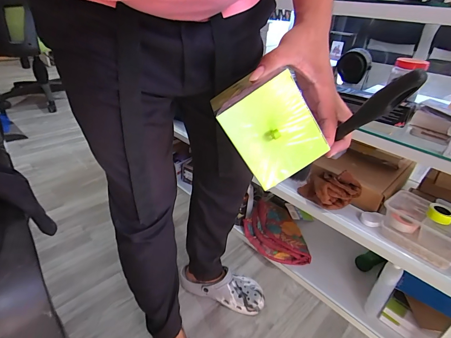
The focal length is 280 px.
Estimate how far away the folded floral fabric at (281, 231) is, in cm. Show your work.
Edges: (257, 200), (305, 264)
Physical span ≈ 29.9 cm
Span in pixels = √((305 - 257)² + (264 - 200)²) = 80 px
Distance from the camera = focal length × physical span / span in pixels = 280 × 29.9 / 80 = 104.7 cm
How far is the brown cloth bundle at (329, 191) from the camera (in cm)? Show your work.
Edges: (297, 189), (361, 189)
Physical span ≈ 17.3 cm
Span in pixels = 361 - 297 = 64 px
Distance from the camera = focal length × physical span / span in pixels = 280 × 17.3 / 64 = 75.7 cm
